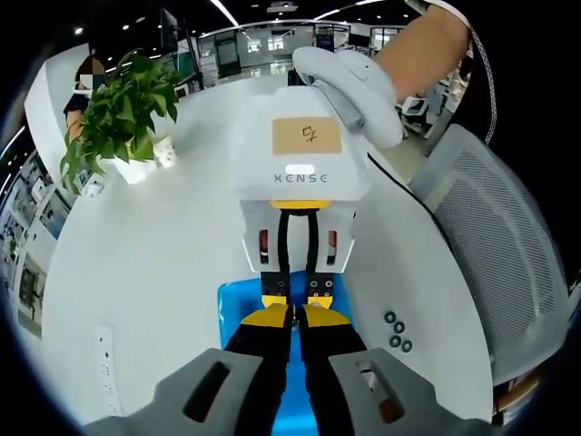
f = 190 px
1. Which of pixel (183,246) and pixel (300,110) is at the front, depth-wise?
pixel (300,110)
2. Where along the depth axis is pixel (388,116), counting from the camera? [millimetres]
63
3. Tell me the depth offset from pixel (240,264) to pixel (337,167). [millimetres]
-178
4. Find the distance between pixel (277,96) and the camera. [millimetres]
69
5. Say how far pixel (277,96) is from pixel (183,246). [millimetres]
275
